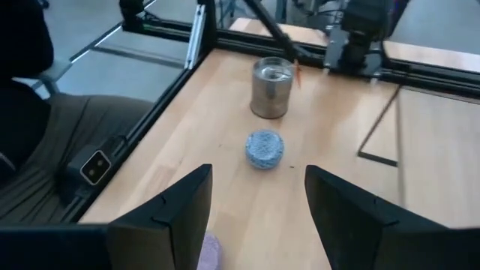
- In this picture, how far from the camera is the blue-grey candle?
- 15.1 inches
- Along the gripper's axis, how far is the tin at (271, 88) ahead of the jaws?
- 13.1 inches
- Does the blue-grey candle lie left or right of the jaws?
- Right
